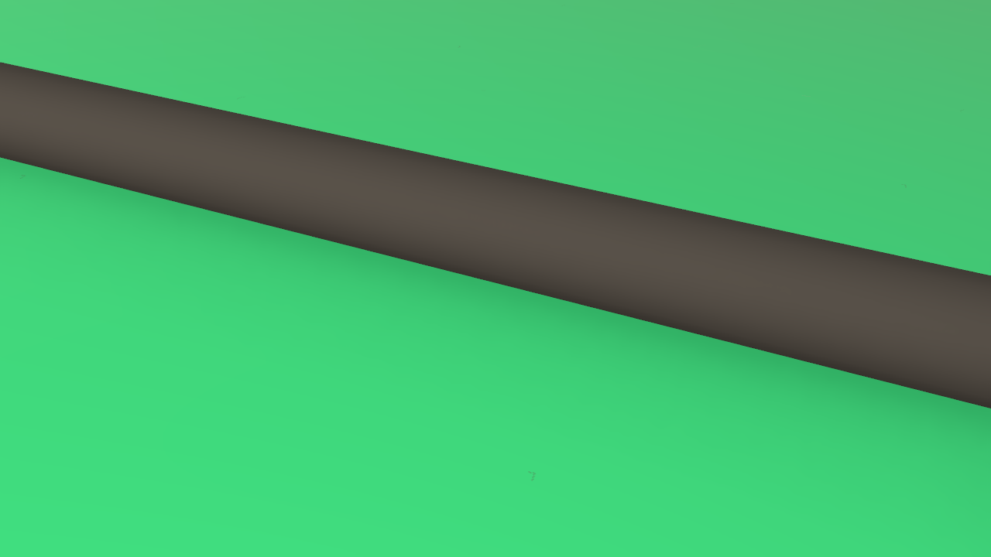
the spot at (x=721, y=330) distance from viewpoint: 0.204 metres
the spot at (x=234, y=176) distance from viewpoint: 0.235 metres
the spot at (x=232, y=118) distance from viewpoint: 0.242 metres
